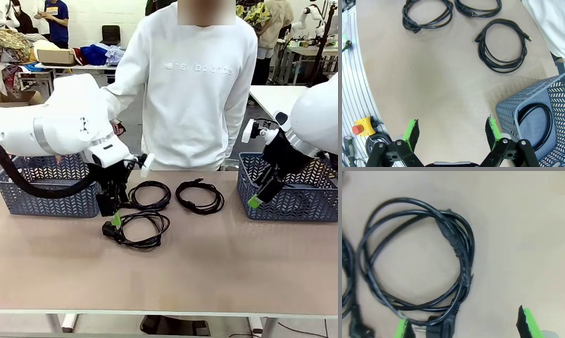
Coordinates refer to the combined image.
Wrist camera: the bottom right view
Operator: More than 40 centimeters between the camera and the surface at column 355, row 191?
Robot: no
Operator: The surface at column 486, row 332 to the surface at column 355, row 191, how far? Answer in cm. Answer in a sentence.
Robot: The actual distance between the surface at column 486, row 332 and the surface at column 355, row 191 is close to 28.4 centimeters.
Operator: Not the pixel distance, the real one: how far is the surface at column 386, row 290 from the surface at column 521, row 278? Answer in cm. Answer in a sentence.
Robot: In the real scene, the surface at column 386, row 290 and the surface at column 521, row 278 are separated by 19.1 centimeters, point to point.
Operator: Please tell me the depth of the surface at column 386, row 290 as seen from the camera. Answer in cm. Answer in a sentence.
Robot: The camera's distance to the surface at column 386, row 290 comes out to 25.8 centimeters.
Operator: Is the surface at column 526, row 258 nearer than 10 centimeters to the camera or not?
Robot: no
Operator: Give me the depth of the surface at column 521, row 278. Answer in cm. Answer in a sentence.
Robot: The surface at column 521, row 278 appears at a camera distance of 25.3 centimeters.
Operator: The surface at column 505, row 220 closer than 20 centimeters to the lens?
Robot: no
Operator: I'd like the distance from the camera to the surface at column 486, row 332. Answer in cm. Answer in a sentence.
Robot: Relative to the camera, the surface at column 486, row 332 sits at a depth of 26.2 centimeters.
